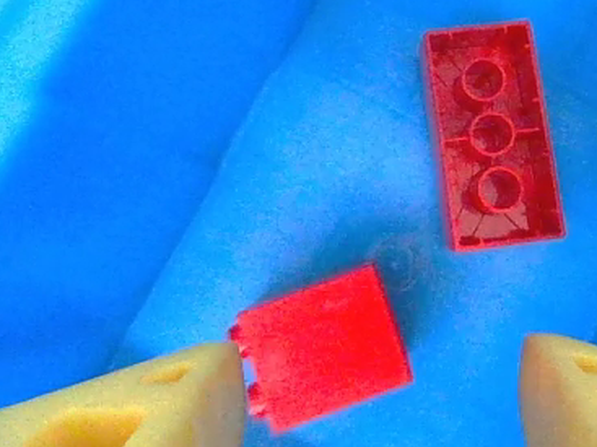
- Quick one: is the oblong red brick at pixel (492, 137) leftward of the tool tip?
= no
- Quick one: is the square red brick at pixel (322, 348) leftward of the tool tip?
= yes
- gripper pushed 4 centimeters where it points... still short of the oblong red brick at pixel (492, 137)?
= yes
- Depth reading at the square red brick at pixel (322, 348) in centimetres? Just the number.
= 16.2
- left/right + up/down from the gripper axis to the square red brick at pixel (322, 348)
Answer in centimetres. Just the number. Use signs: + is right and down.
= [-1.5, 4.8]
